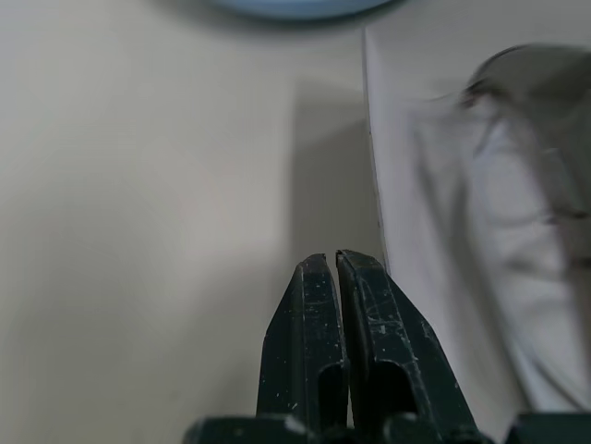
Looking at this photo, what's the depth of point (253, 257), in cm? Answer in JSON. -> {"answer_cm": 14.1}
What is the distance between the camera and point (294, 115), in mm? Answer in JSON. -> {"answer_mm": 166}
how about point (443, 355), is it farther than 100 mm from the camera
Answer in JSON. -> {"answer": false}
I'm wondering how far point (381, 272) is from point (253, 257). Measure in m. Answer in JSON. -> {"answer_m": 0.071}
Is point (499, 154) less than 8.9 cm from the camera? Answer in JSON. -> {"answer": false}
